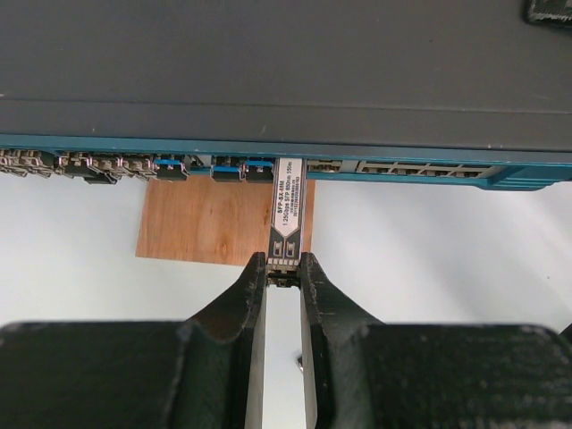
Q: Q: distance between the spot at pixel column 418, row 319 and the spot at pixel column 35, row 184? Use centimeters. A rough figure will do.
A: About 53 centimeters, straight-line.
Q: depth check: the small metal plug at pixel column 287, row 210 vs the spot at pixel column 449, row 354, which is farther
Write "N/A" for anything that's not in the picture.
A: The small metal plug at pixel column 287, row 210 is more distant.
